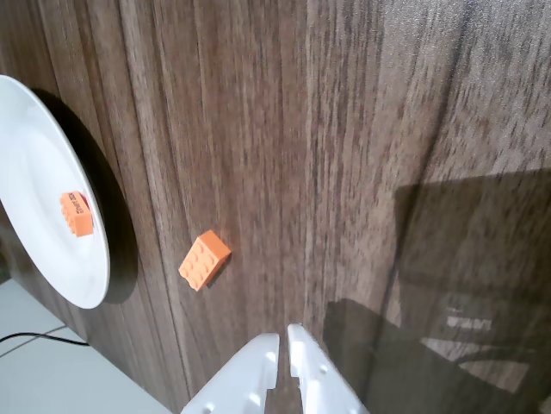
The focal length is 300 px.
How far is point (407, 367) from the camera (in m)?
0.125
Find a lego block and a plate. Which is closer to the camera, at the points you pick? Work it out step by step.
Lego block: at (205, 260), depth: about 16.5 cm
Plate: at (34, 155), depth: about 27.3 cm
Depths: 16.5 < 27.3
Answer: lego block
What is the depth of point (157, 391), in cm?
31.2
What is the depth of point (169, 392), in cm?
29.2
